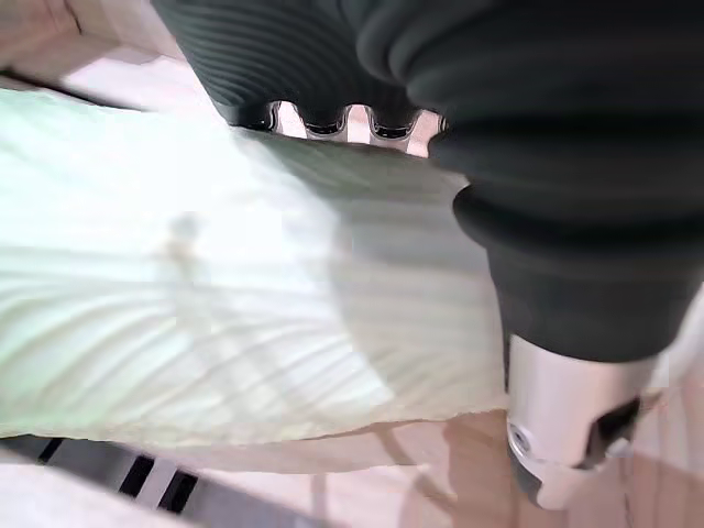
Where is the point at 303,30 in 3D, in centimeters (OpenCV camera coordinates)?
(-1.0, -4.7, 6.3)

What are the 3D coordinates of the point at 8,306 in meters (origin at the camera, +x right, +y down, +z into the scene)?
(-0.094, 0.006, 0.091)

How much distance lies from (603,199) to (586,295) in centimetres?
1.6

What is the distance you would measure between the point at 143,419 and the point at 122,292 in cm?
3.5

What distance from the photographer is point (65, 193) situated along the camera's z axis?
0.11 m

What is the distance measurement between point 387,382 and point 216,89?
0.301 feet

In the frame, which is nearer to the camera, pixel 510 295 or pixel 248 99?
pixel 510 295

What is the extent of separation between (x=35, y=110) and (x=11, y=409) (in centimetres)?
10.1

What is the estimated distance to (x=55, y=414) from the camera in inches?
3.52

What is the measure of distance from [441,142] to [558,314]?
0.04 metres

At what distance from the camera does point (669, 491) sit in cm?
11.3

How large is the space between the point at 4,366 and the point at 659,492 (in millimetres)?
198

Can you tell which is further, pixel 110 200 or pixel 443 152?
pixel 110 200

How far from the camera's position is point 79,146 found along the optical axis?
0.376ft

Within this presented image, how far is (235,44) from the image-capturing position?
0.232ft

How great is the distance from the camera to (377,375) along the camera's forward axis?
9.7cm

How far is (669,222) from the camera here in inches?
1.89

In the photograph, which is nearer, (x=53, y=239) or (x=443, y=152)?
(x=443, y=152)

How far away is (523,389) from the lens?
0.07 m

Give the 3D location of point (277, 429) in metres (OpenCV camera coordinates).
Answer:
(-0.023, 0.040, 0.094)

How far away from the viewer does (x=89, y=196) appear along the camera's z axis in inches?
4.17
